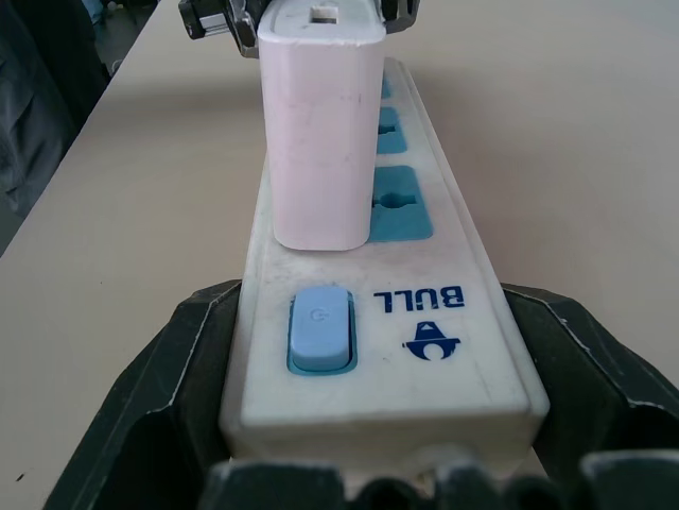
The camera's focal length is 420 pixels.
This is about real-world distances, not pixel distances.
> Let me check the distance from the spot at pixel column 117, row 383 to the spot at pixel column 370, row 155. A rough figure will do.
6 cm
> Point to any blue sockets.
column 402, row 203
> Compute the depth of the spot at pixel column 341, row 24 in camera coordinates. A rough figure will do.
8 cm
